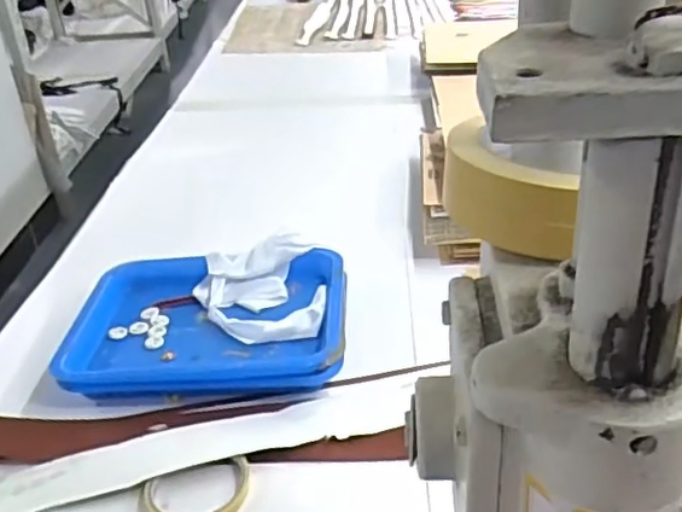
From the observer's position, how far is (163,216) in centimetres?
109.1

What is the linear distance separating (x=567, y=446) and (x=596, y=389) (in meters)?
0.02

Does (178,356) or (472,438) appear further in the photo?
(178,356)

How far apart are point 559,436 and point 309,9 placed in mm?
1973

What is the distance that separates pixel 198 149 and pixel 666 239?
44.34 inches

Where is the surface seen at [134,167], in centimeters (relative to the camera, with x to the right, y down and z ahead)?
(-32.8, -14.1, 117.4)

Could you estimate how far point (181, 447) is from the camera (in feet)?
2.15

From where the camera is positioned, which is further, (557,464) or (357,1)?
(357,1)

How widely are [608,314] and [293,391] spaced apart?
0.53m

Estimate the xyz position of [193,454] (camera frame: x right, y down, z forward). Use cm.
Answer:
(-12.9, 17.5, 64.7)

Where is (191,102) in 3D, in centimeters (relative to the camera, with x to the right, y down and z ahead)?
(-28.1, -28.9, 138.2)

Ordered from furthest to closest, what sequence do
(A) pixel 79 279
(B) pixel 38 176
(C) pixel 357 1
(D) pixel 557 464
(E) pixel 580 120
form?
(B) pixel 38 176, (C) pixel 357 1, (A) pixel 79 279, (D) pixel 557 464, (E) pixel 580 120

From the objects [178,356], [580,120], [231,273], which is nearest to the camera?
[580,120]

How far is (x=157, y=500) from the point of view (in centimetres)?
61.0

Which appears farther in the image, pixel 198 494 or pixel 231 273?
pixel 231 273

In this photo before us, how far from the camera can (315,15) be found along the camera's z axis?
6.461ft

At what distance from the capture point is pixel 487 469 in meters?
0.25

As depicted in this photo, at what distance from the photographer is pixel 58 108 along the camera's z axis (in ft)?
8.26

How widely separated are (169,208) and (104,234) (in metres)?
0.12

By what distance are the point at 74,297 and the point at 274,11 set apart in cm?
138.7

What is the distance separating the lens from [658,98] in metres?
0.17

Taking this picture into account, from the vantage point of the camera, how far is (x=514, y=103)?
17.2 cm

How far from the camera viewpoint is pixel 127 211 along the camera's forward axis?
1.07m
